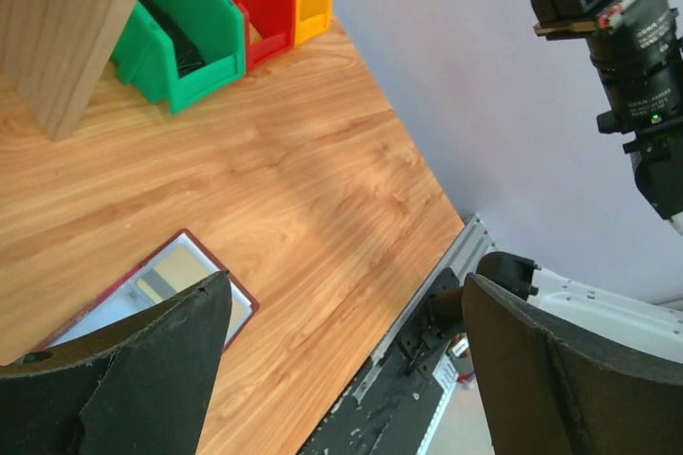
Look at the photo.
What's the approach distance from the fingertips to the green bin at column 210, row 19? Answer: 372 millimetres
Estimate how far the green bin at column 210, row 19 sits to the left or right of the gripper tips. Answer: left by 150 millimetres
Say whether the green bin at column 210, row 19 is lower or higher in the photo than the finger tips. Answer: higher
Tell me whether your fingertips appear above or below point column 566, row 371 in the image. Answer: above
